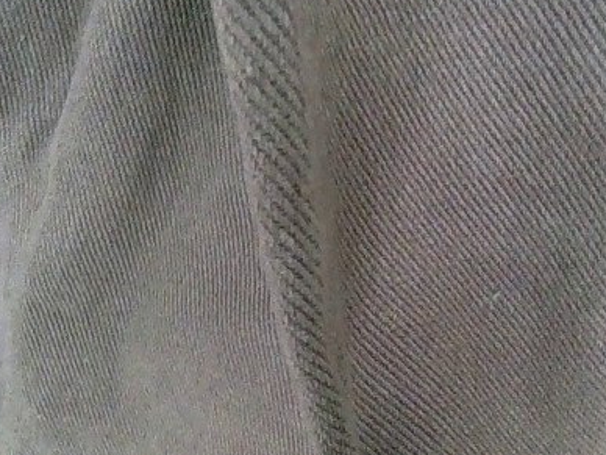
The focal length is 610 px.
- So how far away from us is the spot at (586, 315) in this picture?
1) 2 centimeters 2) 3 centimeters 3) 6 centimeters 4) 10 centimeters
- 4) 10 centimeters
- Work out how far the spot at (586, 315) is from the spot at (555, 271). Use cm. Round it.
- 1 centimeter
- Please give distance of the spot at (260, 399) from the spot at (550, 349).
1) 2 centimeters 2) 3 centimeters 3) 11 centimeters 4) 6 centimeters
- 4) 6 centimeters
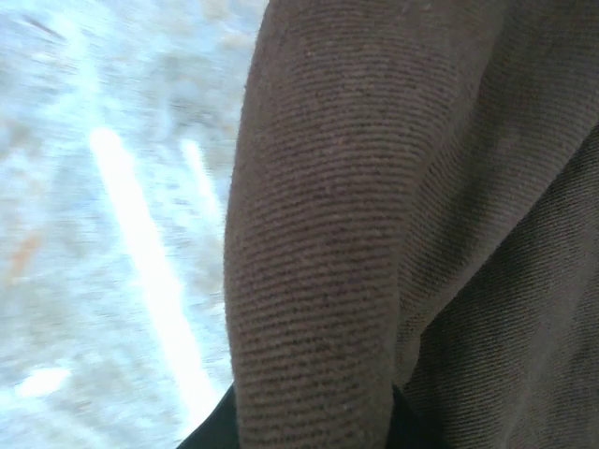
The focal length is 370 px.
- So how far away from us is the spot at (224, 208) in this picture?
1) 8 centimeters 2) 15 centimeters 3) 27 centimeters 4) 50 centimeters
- 2) 15 centimeters
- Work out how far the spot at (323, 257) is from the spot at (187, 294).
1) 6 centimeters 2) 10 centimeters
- 2) 10 centimeters
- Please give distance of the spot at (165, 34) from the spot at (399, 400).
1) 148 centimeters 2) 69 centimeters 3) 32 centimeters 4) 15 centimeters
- 4) 15 centimeters
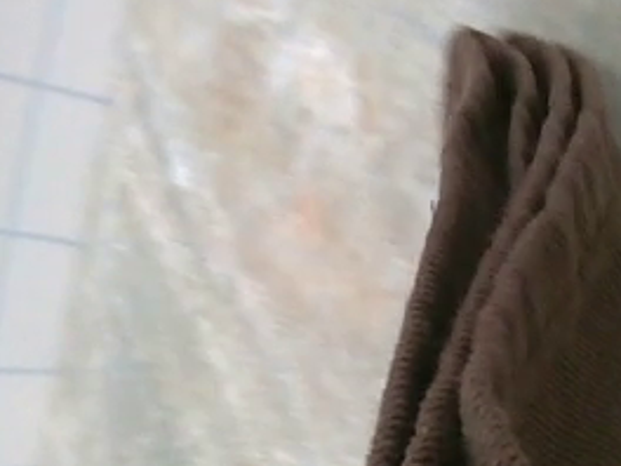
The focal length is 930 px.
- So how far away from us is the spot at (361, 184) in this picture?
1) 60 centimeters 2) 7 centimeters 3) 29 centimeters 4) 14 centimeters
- 3) 29 centimeters
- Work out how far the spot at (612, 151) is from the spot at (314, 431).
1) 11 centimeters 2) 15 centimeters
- 2) 15 centimeters
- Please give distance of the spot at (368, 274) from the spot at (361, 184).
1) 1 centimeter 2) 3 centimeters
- 2) 3 centimeters
